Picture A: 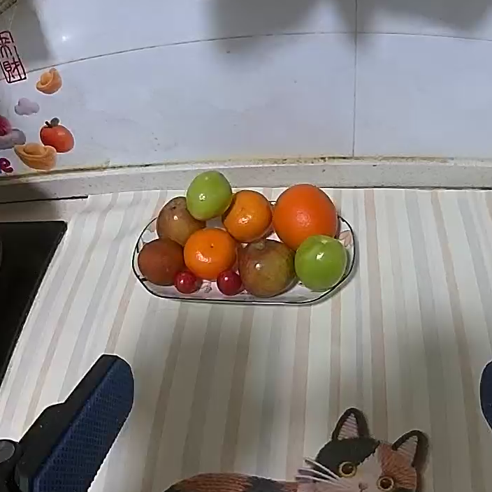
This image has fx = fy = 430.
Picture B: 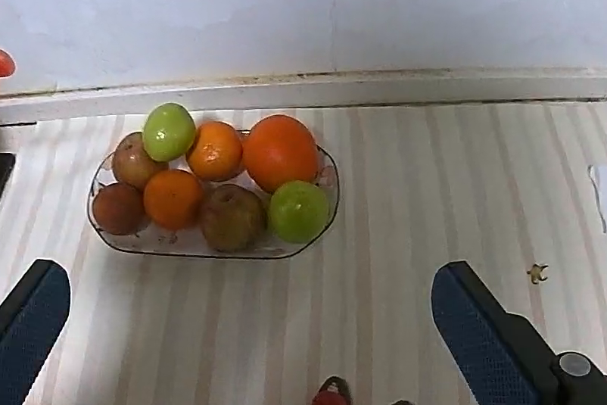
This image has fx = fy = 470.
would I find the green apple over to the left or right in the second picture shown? Left
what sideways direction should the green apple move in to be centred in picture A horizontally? Left
